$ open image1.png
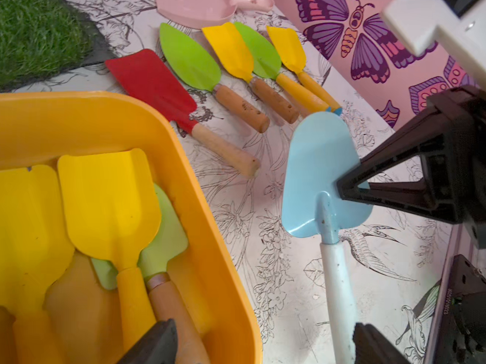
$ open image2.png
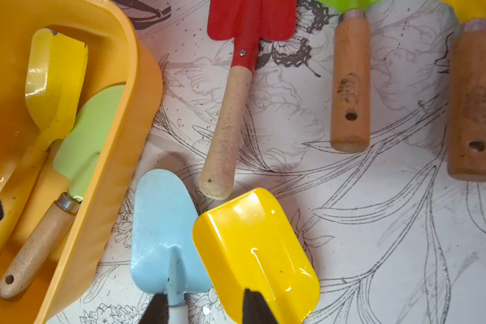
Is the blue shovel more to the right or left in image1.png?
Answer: right
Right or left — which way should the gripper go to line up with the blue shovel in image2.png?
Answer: left
